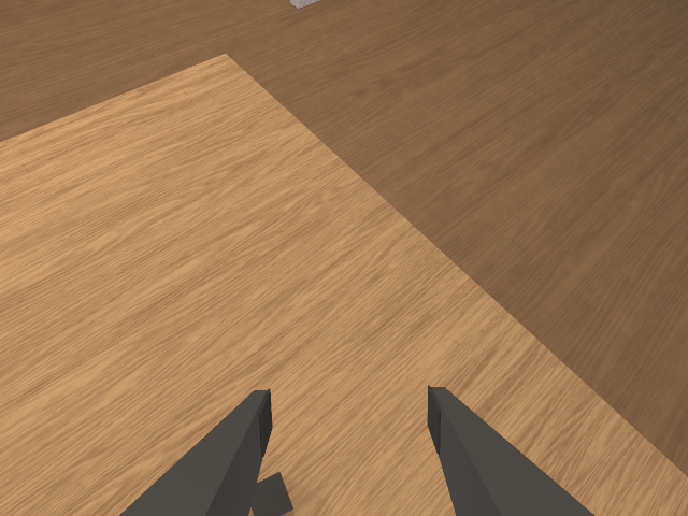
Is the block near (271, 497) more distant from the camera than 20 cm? Yes.
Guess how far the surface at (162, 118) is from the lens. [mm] Roughly 587 mm from the viewpoint.
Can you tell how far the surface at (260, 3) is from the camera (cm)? 185.9 cm from the camera.
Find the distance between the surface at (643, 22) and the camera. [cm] Around 219.2 cm.
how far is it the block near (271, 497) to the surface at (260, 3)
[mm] Around 2021 mm, point to point.
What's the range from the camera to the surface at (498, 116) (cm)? Approximately 167.3 cm.
